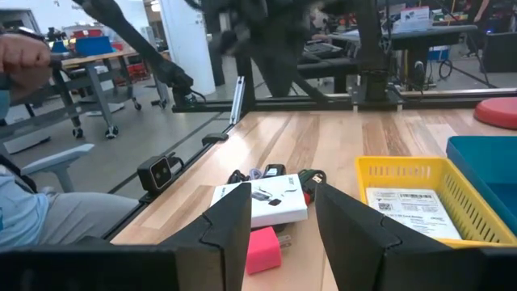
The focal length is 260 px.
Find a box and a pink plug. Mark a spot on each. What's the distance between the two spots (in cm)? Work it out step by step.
Box: pixel (279, 206), depth ≈ 30.1 cm
Pink plug: pixel (264, 255), depth ≈ 26.6 cm
Gap in the image plane ≈ 4.6 cm
Depth gap = 30.1 - 26.6 = 3.5 cm
Distance = sqrt(gap in the image plane^2 + depth gap^2) = sqrt(4.6^2 + 3.5^2) = 5.8 cm
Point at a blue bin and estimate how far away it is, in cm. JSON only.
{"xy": [90, 45], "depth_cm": 280.2}
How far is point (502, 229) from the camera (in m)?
0.222
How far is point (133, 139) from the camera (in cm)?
300.7
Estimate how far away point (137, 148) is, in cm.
275.6
